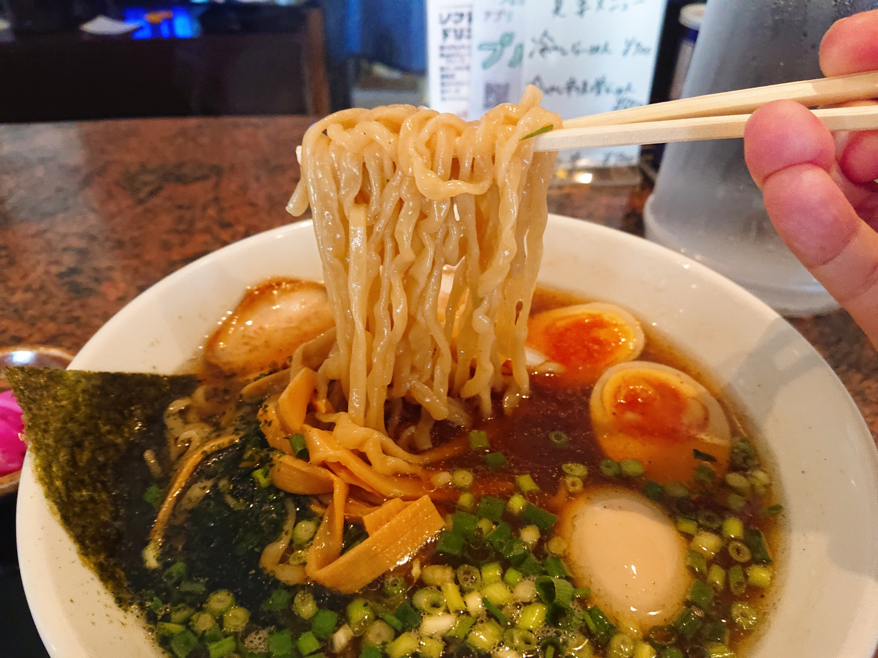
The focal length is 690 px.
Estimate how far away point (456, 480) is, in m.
0.202
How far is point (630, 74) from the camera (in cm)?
29.5
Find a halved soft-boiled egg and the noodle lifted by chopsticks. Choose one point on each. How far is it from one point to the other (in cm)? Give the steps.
Halved soft-boiled egg: pixel (659, 420), depth: about 21.7 cm
Noodle lifted by chopsticks: pixel (408, 244), depth: about 18.1 cm
Difference in the image plane: about 9.2 cm
Depth difference = 21.7 - 18.1 = 3.6 cm
Total distance = sqrt(difference in the image plane^2 + depth difference^2) = sqrt(9.2^2 + 3.6^2) = 9.9 cm
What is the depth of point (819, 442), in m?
0.183
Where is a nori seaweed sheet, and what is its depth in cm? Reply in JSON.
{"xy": [95, 451], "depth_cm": 19.0}
